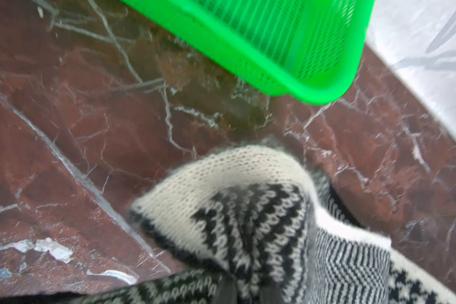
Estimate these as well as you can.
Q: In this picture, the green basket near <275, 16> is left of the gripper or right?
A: right
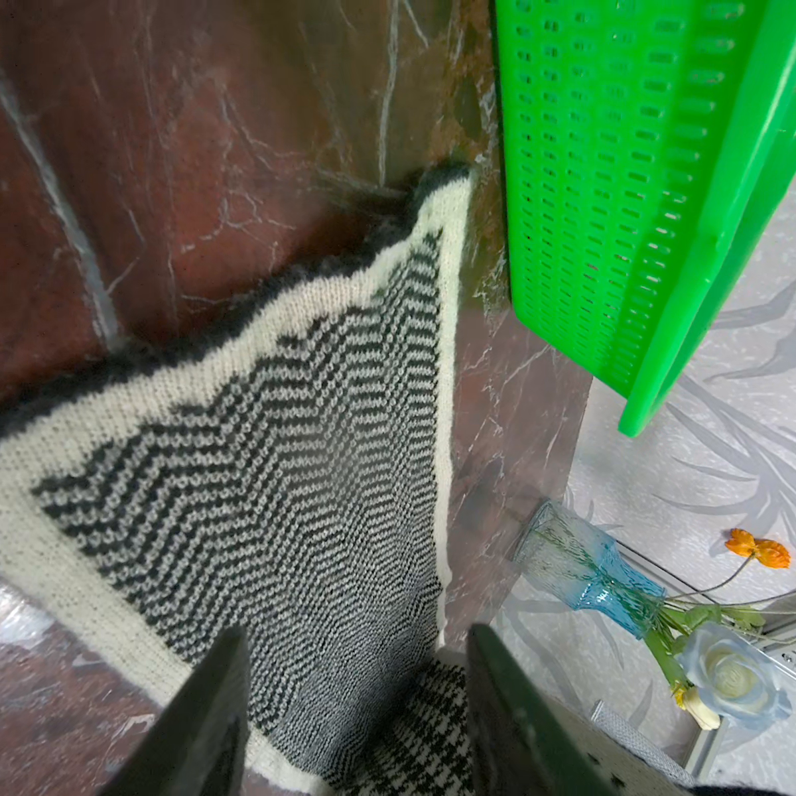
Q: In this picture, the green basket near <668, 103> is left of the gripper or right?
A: right
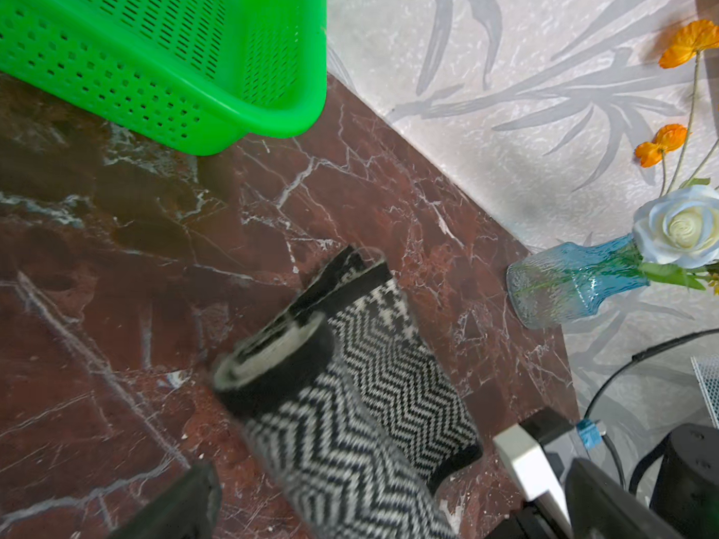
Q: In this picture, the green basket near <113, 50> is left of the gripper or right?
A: left
